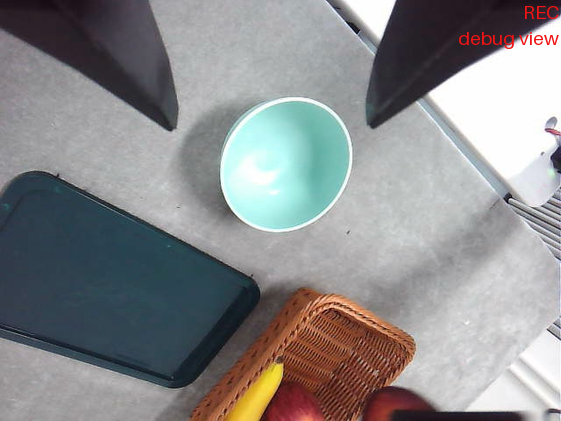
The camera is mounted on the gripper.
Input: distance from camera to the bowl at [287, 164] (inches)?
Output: 15.3
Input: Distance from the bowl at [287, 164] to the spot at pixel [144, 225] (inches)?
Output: 5.8
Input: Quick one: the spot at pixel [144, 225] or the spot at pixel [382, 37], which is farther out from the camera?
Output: spot at pixel [144, 225]
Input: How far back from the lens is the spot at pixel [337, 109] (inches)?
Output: 15.3
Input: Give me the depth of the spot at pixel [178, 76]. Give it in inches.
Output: 12.9
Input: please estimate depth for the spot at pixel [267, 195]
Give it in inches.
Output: 15.1
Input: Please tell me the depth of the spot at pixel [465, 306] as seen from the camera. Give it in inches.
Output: 23.4
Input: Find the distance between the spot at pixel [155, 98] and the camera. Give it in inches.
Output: 4.0
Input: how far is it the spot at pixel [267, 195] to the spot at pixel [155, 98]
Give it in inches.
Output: 11.1
